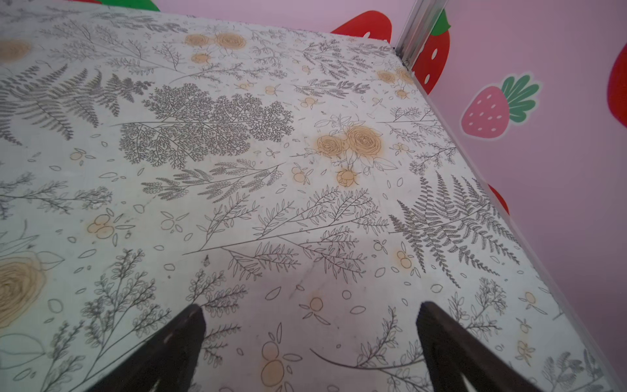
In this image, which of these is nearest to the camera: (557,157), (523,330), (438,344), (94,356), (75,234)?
(438,344)

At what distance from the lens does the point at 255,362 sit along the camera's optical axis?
12.7 cm

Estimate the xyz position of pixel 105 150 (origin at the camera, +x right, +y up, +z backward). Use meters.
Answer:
(-0.169, 0.032, -0.181)

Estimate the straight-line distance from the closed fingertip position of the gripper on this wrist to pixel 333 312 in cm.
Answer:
6.2

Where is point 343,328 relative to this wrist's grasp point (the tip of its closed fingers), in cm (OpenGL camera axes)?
(2.1, -3.3, -5.0)

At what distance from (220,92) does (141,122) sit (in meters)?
0.081

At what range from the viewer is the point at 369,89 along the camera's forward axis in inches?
11.94

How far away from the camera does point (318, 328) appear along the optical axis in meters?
0.142

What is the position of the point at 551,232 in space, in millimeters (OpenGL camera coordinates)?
(256, -40, -232)

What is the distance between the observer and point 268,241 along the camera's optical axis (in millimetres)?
167

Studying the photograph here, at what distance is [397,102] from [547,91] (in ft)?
0.487

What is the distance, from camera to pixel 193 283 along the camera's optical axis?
143 millimetres

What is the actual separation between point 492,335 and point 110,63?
16.63 inches

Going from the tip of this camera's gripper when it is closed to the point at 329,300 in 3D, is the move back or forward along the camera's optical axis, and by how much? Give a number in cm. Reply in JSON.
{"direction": "forward", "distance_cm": 5.7}

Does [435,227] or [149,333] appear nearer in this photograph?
[149,333]

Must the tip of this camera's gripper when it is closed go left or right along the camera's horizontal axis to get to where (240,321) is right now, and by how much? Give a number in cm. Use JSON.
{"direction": "left", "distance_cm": 4.4}

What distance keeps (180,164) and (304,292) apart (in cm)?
14.2

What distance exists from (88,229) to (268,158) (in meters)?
0.136

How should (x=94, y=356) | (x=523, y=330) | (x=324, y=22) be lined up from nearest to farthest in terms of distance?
(x=94, y=356) → (x=523, y=330) → (x=324, y=22)

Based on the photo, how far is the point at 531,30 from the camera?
0.243m

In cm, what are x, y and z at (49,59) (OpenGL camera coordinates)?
(-26.4, 12.5, -22.2)

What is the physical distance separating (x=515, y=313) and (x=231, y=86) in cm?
33.2

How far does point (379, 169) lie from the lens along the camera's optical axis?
0.227 metres

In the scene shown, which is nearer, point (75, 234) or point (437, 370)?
point (437, 370)

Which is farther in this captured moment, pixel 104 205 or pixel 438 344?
pixel 104 205

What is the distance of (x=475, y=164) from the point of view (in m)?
0.303

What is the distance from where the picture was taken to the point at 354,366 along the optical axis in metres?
0.135
